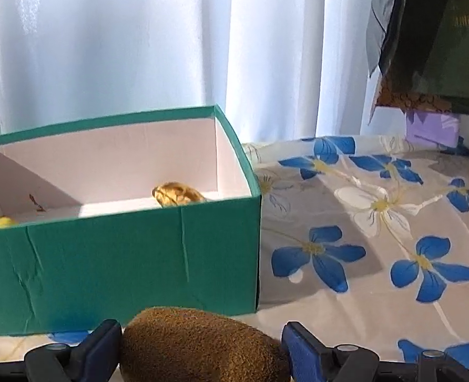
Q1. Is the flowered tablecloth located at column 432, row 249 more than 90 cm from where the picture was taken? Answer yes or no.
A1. No.

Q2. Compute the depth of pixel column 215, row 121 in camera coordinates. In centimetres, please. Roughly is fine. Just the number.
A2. 43

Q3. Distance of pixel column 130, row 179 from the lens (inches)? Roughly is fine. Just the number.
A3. 18

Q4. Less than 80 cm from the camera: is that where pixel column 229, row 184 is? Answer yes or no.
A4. Yes.

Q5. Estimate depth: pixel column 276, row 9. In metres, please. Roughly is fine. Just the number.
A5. 0.53

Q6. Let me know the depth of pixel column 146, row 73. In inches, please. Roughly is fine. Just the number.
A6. 22

